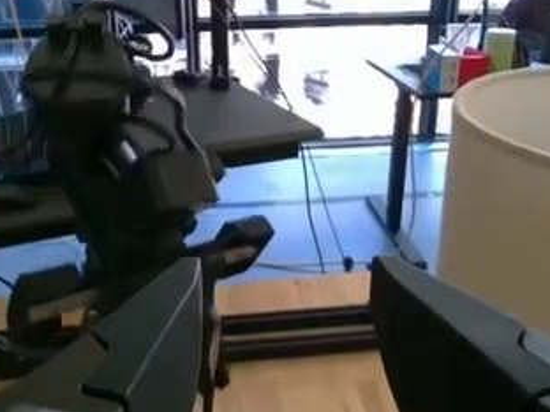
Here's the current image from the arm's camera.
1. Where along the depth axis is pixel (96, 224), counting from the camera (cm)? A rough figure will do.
Its depth is about 36 cm.
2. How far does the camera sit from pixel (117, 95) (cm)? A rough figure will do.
Looks like 34 cm.
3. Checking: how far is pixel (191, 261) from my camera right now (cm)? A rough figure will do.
Estimated at 10 cm.
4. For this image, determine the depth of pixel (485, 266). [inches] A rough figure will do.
The depth is 10 in.
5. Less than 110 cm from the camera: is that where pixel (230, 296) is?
yes
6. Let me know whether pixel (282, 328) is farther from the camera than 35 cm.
yes
